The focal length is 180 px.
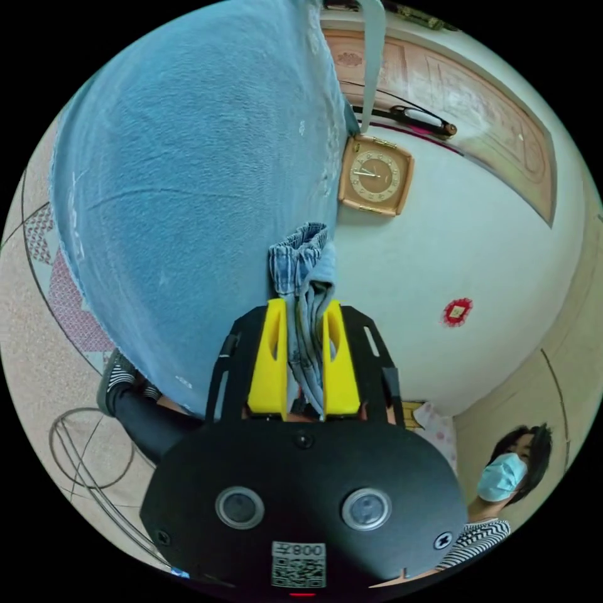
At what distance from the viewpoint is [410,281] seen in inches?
50.95

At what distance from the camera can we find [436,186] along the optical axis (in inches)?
32.63

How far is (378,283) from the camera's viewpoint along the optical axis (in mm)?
1387

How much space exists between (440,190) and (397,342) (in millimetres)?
1441

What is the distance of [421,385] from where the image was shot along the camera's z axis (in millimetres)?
1999

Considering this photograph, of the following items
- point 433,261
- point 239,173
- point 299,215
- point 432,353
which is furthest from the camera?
point 432,353

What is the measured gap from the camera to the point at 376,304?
1.50 m

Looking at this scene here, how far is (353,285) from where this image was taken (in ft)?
4.77

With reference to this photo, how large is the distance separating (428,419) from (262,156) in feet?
10.56

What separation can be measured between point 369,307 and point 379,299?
0.12 m

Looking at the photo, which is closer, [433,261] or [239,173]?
[239,173]

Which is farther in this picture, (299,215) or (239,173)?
(299,215)

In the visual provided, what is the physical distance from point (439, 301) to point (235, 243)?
67.63 inches

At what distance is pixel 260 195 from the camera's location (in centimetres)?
17.3

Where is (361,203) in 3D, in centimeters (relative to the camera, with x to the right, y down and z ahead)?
(37.2, -67.7, 100.9)

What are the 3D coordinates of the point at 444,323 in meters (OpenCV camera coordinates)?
(1.372, 0.162, 1.413)

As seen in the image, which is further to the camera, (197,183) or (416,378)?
(416,378)

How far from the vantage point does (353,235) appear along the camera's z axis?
1.23 metres

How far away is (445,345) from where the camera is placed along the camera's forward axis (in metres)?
1.55

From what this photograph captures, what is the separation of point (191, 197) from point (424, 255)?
148.4cm

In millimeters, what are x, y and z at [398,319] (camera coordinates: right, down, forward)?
(884, 114, 1529)

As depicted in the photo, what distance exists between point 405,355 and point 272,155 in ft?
6.92

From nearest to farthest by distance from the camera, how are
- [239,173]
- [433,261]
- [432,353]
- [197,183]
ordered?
[197,183] → [239,173] → [433,261] → [432,353]
